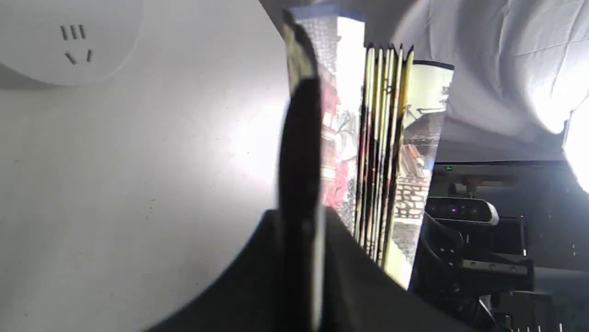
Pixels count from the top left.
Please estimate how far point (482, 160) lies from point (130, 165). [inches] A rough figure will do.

114 inches

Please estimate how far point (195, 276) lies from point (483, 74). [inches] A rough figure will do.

73 inches

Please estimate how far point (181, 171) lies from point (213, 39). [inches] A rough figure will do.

6 inches

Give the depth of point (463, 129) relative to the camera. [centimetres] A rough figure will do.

243 centimetres

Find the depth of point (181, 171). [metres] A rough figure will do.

0.38 metres

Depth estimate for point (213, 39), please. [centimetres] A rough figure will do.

44 centimetres

